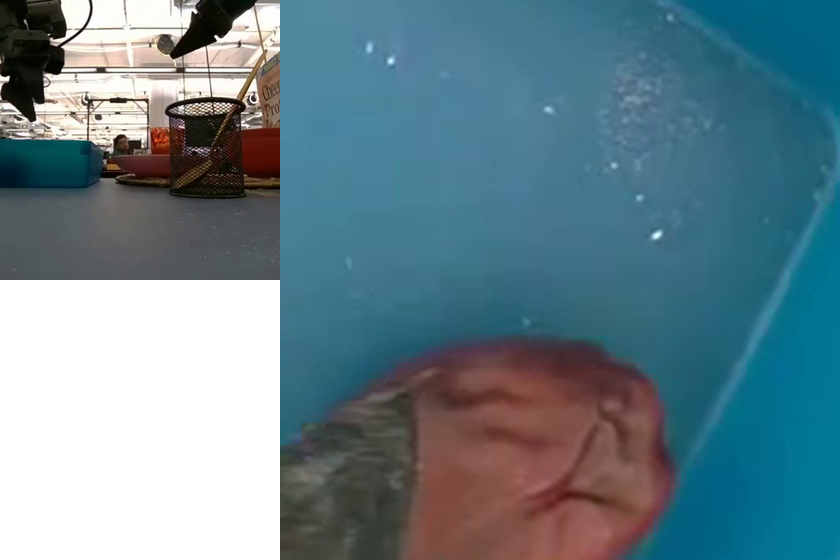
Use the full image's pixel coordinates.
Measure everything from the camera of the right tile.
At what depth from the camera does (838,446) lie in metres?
0.19

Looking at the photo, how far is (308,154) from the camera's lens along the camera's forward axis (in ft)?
0.69

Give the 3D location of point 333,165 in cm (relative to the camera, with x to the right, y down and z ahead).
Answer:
(-5.2, -2.7, 21.0)

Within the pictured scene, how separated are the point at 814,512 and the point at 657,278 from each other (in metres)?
0.07

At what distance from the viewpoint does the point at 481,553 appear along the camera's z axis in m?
0.17

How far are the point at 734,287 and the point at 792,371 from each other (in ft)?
0.09

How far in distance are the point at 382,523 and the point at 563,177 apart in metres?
0.14

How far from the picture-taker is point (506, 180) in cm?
21.9

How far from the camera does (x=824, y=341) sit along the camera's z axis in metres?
0.21

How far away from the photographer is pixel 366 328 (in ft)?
0.70

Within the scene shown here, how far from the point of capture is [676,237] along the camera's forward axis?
0.752 feet

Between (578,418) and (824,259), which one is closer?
(578,418)

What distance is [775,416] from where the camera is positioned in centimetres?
21.6

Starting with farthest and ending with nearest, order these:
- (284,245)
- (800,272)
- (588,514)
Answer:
(800,272), (284,245), (588,514)

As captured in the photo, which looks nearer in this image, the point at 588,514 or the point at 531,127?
the point at 588,514

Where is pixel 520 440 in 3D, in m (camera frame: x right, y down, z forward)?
(-0.007, 0.031, 0.171)

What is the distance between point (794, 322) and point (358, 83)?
0.402 feet
